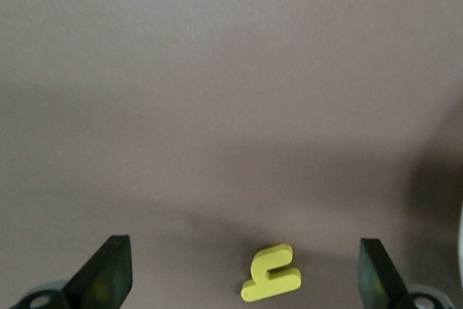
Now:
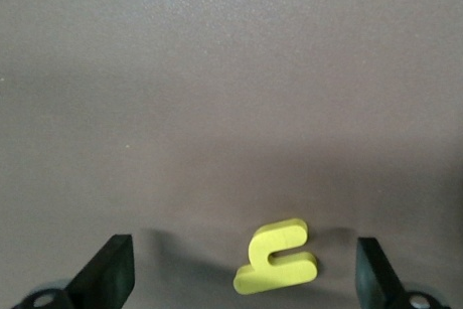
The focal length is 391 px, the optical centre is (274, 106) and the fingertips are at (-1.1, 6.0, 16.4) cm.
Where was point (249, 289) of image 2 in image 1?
[253, 297]
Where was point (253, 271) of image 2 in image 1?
[254, 284]
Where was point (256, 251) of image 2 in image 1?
[256, 269]
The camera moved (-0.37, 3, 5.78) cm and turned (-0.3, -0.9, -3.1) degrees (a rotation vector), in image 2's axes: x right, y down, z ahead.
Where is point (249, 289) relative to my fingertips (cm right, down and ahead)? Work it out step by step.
In image 1: (253, 297)
Lens distortion: small
Without the rotation = (253, 297) rotated by (0.3, 0.9, 3.1) degrees = (249, 293)
Disparity in y = 293 - 289 = 4 px, too small to triangulate
Depth ≈ 15.2 cm
Right of the camera = (x - centre x) * depth / focal length = (249 - 274) * 15.2 / 391 = -1.0 cm
Down from the camera = (y - centre y) * depth / focal length = (289 - 106) * 15.2 / 391 = 7.1 cm
Offset = (right, down, depth) - fingertips = (-1.0, 7.1, 15.2) - (-1.1, 6.0, 16.4) = (0.1, 1.1, -1.2) cm
If I closed now, would that point be between the fingertips? maybe
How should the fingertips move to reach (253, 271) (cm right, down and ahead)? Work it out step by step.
In image 1: (254, 284)
Lens distortion: small
Without the rotation = (254, 284) rotated by (0.3, 0.9, 3.1) degrees = (251, 280)
Disparity in y = 280 - 271 = 9 px, too small to triangulate
Depth ≈ 15.3 cm
Right of the camera = (x - centre x) * depth / focal length = (253 - 274) * 15.3 / 391 = -0.8 cm
Down from the camera = (y - centre y) * depth / focal length = (271 - 106) * 15.3 / 391 = 6.5 cm
Offset = (right, down, depth) - fingertips = (-0.8, 6.5, 15.3) - (-1.1, 6.0, 16.4) = (0.3, 0.5, -1.1) cm
If I closed now, would that point be between the fingertips? yes
